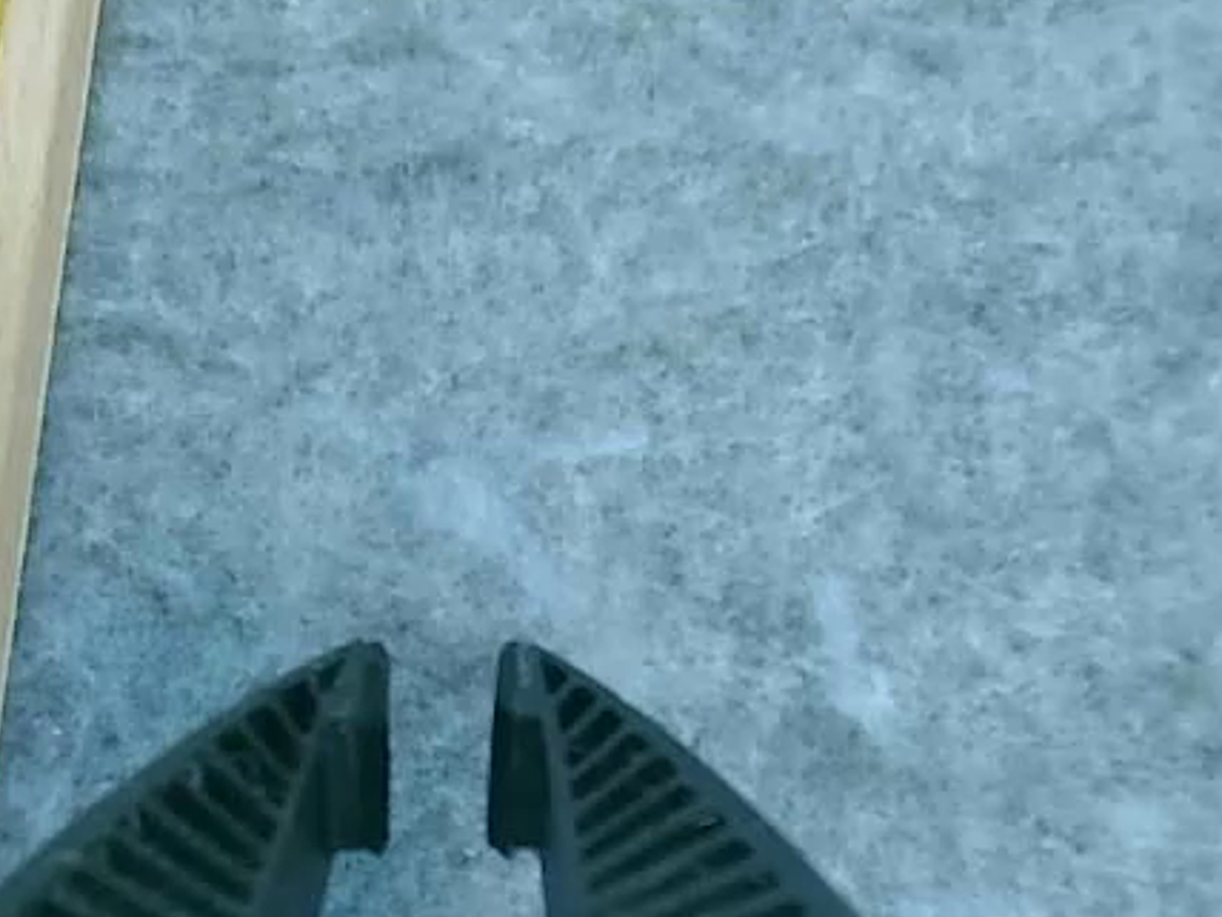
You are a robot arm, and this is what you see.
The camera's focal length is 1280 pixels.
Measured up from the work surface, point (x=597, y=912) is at 2.0 inches.
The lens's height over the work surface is 6.0 inches.
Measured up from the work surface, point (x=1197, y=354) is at 0.0 inches.
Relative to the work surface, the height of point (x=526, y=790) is 1.1 inches.
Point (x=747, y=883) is 1.9 inches above the work surface.
